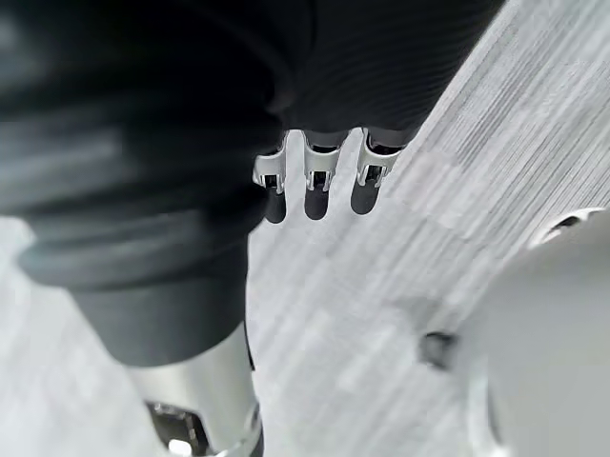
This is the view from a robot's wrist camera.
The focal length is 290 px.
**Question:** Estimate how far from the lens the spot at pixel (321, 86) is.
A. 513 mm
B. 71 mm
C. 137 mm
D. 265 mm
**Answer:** B. 71 mm

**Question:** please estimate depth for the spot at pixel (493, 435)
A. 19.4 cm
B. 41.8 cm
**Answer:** A. 19.4 cm

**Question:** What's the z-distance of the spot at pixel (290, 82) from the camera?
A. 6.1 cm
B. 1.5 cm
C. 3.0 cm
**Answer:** A. 6.1 cm

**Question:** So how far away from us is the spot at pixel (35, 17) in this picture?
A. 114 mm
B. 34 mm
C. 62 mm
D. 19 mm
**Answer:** B. 34 mm

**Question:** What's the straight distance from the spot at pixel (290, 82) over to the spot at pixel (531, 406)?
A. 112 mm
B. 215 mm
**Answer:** B. 215 mm

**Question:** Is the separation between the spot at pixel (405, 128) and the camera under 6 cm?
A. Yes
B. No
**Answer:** B. No

